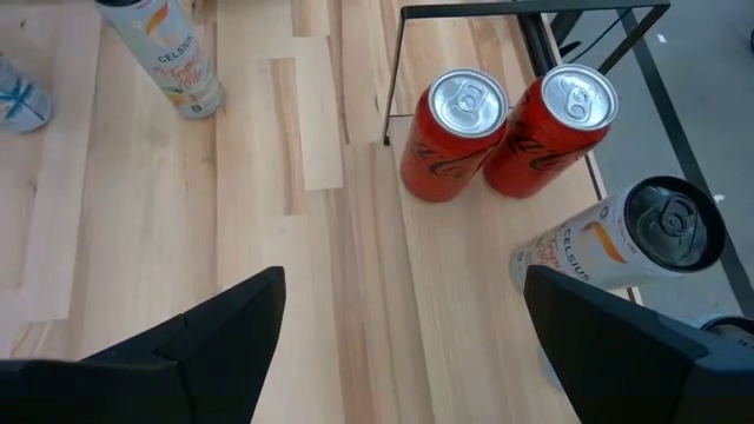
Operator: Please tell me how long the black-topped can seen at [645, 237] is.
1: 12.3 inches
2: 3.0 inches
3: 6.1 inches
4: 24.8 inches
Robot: 3
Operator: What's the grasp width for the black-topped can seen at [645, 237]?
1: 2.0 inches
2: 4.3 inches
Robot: 1
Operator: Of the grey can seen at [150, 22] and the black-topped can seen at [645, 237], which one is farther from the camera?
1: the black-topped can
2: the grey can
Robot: 2
